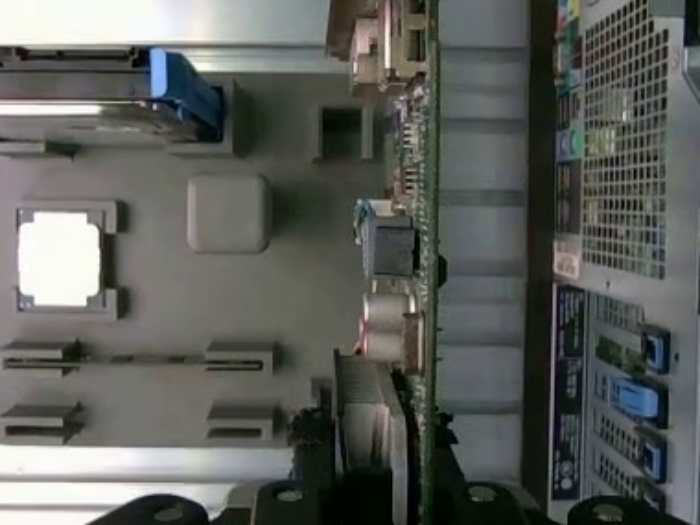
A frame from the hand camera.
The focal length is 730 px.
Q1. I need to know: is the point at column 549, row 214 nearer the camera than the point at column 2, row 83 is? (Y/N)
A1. N.

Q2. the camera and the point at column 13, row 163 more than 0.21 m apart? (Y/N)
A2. Y.

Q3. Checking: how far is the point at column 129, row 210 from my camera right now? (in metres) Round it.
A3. 0.39

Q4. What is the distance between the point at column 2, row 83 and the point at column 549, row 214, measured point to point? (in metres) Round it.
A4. 0.27

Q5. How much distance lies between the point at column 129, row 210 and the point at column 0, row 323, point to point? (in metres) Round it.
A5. 0.10

